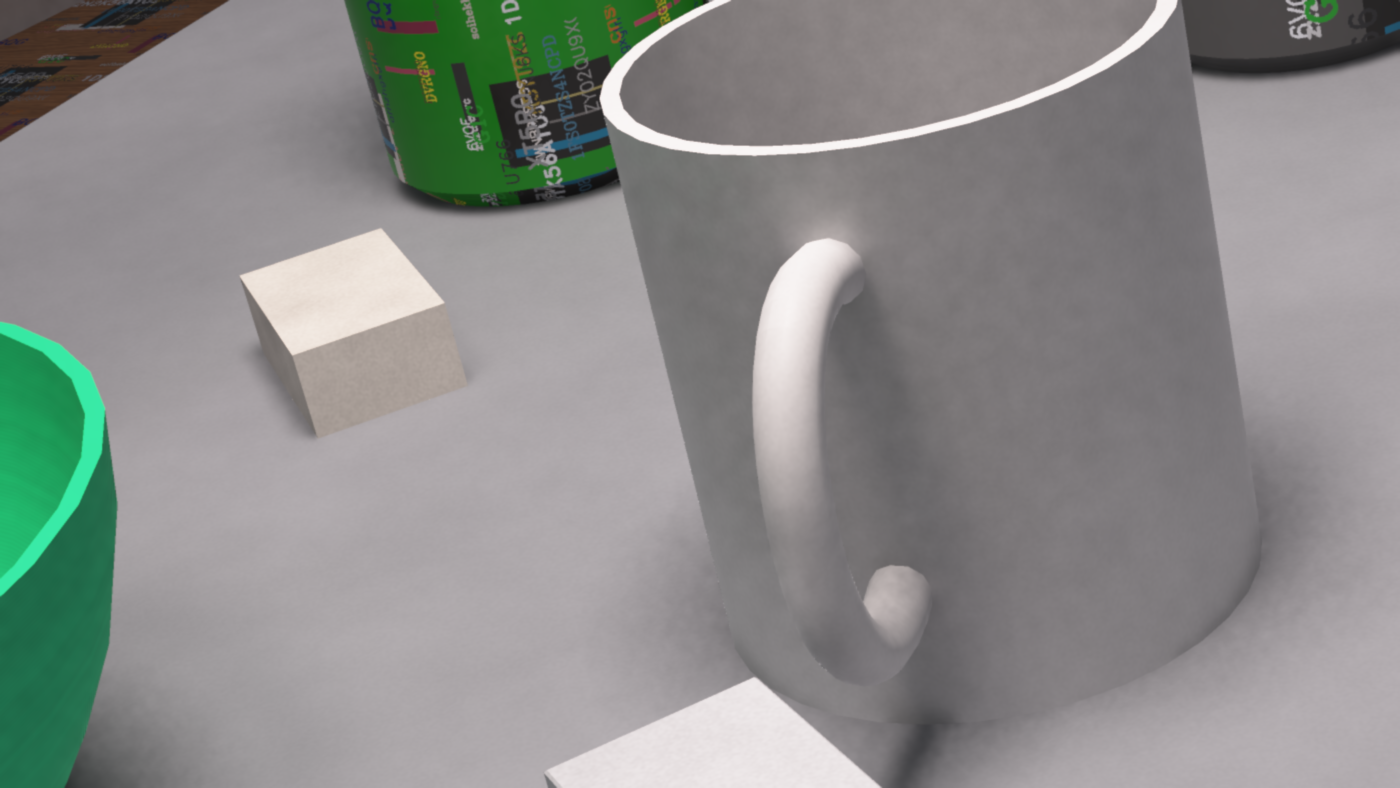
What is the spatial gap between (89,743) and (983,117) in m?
0.20

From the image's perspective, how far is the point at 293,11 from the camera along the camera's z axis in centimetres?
86.5

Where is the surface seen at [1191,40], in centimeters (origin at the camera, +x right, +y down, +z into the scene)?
(11.3, -8.1, 64.6)

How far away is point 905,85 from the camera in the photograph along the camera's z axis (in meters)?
0.47

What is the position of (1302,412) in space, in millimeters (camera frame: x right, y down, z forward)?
(106, 3, 495)

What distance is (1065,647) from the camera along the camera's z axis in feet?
1.39

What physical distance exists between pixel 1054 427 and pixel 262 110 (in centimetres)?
41.9

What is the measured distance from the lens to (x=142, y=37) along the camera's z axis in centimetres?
389.7

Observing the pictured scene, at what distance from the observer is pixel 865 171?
0.39 metres

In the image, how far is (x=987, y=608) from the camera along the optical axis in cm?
42.0

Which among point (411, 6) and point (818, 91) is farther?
point (411, 6)

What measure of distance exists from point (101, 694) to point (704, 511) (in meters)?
0.12

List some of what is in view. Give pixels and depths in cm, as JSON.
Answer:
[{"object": "mug", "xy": [955, 344], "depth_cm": 40.2}]

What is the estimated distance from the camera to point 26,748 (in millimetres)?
383

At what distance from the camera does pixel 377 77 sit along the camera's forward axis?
67.2cm

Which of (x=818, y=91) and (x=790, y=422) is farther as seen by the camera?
(x=818, y=91)

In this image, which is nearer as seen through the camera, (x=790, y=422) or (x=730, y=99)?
(x=790, y=422)

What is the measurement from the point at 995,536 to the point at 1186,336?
4.2 cm
